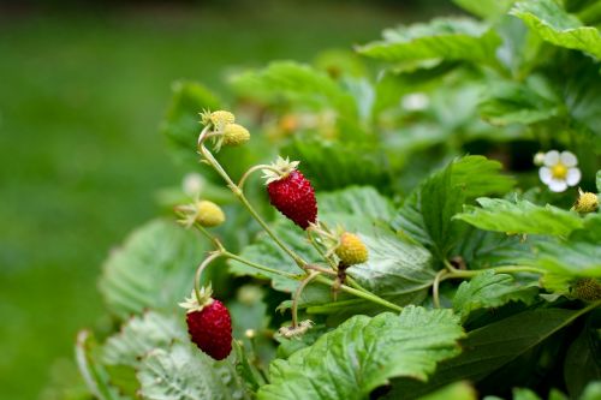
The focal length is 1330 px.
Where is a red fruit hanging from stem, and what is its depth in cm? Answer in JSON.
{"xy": [209, 324], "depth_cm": 34.1}
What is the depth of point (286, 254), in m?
0.38
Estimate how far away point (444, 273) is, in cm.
37.5
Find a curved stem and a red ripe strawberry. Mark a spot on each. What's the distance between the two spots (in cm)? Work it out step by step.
Curved stem: pixel (247, 203), depth ≈ 34.5 cm
Red ripe strawberry: pixel (291, 192), depth ≈ 35.0 cm
Difference across the image ≈ 1.2 cm
Depth difference = 35.0 - 34.5 = 0.5 cm
Distance = √(difference across the image² + depth difference²) = √(1.2² + 0.5²) = 1.3 cm
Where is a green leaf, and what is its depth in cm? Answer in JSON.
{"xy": [491, 350], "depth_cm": 34.3}
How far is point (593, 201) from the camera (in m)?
0.35
